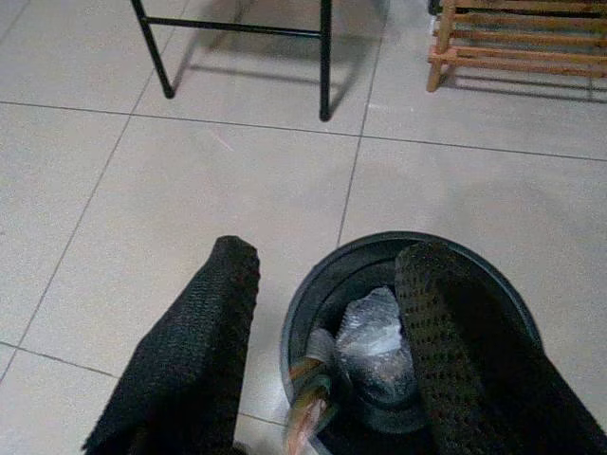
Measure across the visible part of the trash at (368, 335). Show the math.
Actual size ≈ 16.2 cm
Opposite edges: (359, 299), (386, 404)
Size in pixels = √((386 − 359)² + (404 − 299)²) = 108 px
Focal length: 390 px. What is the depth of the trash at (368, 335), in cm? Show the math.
Distance from the camera = focal length × actual size / size in pixels = 390 × 16.2 / 108 = 58.5 cm
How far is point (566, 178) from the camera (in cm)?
69.6
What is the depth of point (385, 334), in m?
0.587
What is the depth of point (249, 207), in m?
0.782
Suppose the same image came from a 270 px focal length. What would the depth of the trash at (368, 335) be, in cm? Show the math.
Distance from the camera = focal length × actual size / size in pixels = 270 × 16.2 / 108 = 40.5 cm
